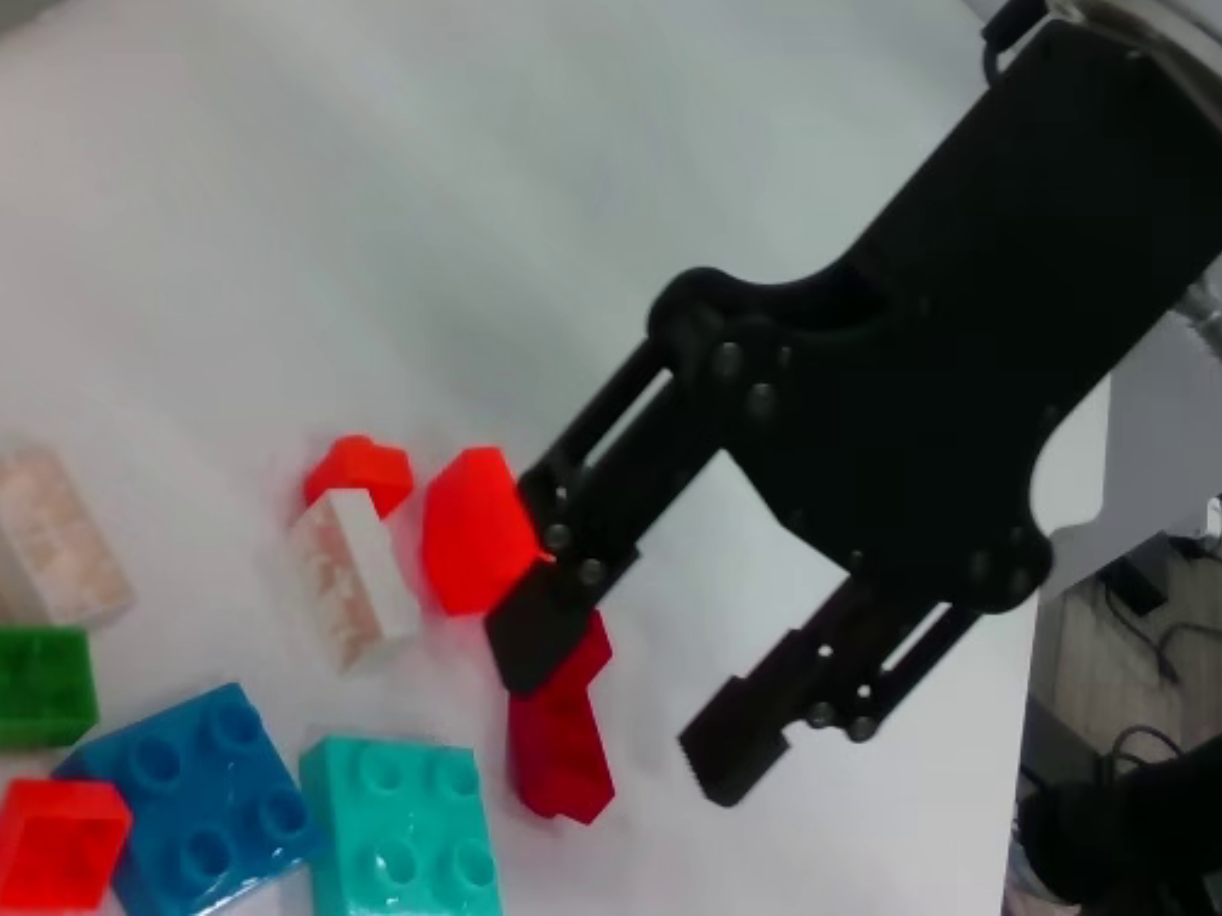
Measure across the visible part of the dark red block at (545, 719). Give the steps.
Real span ≈ 1.7 cm
Edge pixels: (508, 720), (593, 719)
Span in pixels = √((593 - 508)² + (720 - 719)²) = 85 px
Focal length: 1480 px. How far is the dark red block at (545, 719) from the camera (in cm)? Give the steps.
Distance from the camera = focal length · real span / span in pixels = 1480 · 1.7 / 85 = 29.6 cm
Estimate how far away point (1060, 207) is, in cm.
22.4
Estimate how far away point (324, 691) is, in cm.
26.7
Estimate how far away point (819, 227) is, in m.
0.534
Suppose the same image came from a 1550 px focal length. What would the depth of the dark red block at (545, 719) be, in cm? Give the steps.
Distance from the camera = focal length · real span / span in pixels = 1550 · 1.7 / 85 = 31.0 cm
